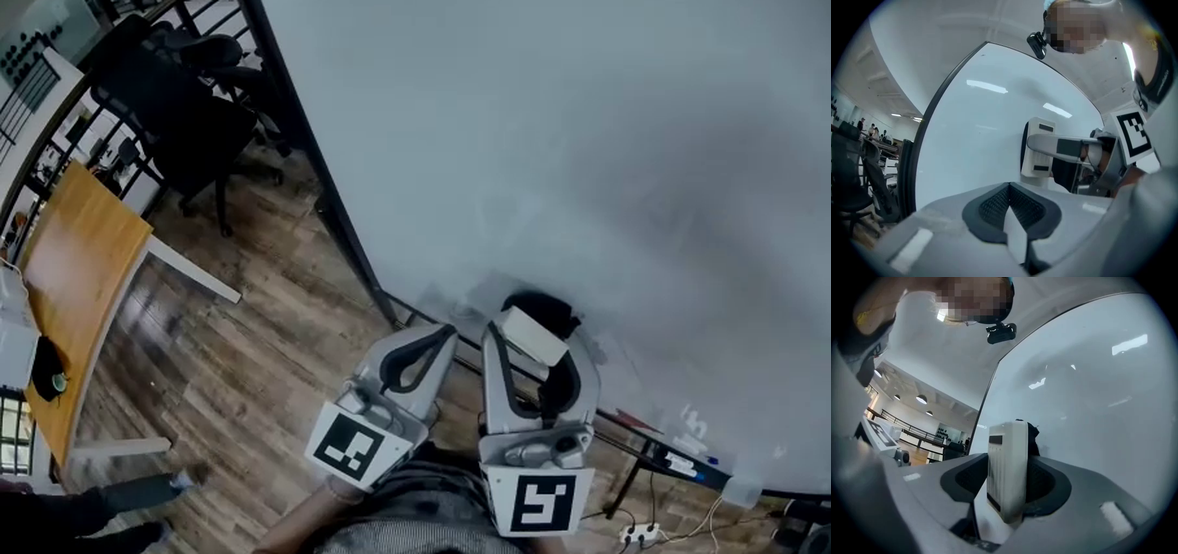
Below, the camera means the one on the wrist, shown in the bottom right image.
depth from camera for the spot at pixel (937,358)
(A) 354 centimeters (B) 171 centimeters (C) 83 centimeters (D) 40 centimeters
B
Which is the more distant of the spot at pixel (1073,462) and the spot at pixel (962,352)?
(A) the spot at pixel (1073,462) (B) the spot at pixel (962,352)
B
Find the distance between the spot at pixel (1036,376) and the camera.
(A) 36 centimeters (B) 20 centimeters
B
